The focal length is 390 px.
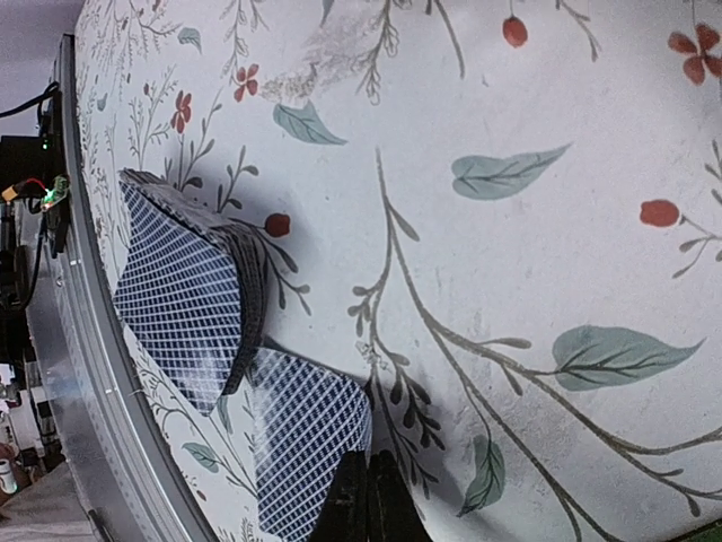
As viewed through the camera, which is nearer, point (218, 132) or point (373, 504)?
point (373, 504)

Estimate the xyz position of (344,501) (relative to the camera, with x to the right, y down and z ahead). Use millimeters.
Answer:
(-4, 47, 68)

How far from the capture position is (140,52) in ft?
0.57

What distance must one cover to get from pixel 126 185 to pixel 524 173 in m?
0.14

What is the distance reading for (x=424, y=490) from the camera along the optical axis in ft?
0.30

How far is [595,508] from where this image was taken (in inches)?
2.61

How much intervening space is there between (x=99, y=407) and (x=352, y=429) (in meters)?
0.27

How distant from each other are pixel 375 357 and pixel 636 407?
2.55 inches

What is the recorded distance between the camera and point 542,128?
0.229 ft

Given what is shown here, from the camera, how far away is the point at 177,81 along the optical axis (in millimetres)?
147

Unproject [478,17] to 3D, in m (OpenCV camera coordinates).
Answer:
(0.027, -0.059, 0.074)

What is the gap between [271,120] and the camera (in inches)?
4.46

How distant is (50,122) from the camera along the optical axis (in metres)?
0.30

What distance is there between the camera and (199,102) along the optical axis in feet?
0.45

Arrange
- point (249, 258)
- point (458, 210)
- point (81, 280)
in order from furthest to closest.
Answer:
point (81, 280)
point (249, 258)
point (458, 210)

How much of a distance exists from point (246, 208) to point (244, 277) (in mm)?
30

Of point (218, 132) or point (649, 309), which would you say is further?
point (218, 132)

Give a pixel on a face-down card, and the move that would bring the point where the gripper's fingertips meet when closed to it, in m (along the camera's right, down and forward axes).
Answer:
(311, 439), offset (-0.017, 0.000, 0.016)
